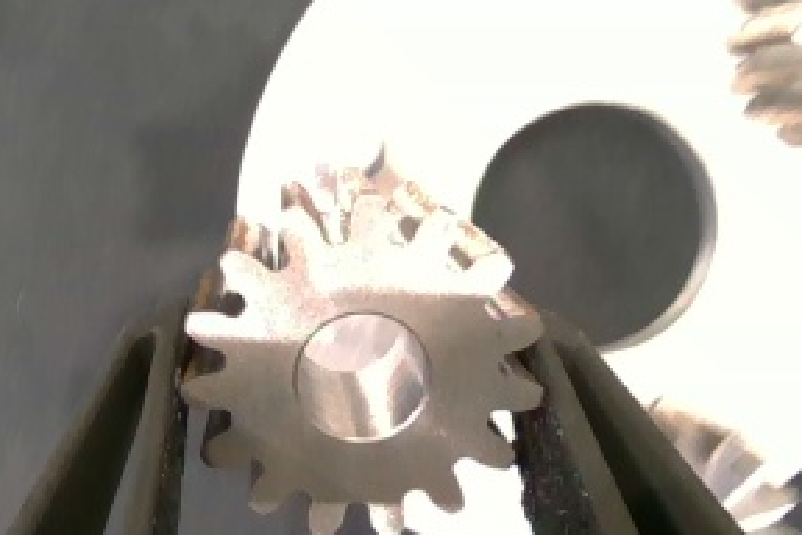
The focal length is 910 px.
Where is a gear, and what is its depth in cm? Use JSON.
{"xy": [366, 327], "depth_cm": 11.2}
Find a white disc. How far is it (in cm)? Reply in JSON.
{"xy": [533, 1], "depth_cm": 16.5}
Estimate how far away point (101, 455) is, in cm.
9.5
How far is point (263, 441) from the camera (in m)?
0.108
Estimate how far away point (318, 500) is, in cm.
11.1
